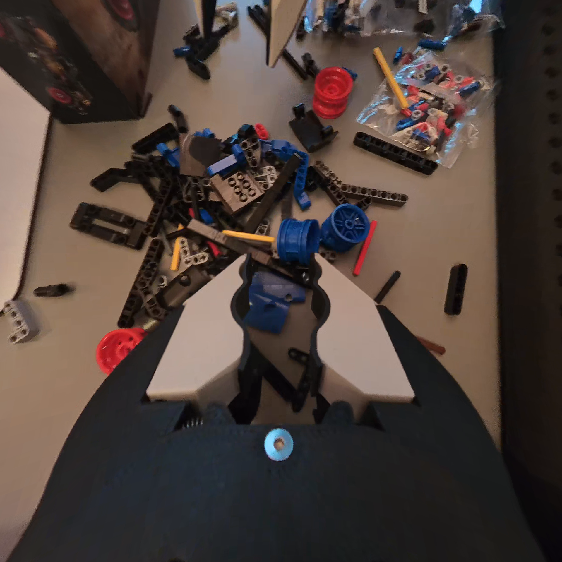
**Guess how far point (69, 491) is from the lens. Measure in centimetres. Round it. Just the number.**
5

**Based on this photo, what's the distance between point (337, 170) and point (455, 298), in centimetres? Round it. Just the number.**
14

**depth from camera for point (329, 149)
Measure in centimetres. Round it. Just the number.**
20

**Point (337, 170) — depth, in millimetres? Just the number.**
200

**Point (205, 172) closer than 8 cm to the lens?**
Nope.

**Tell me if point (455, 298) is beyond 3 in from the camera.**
Yep.

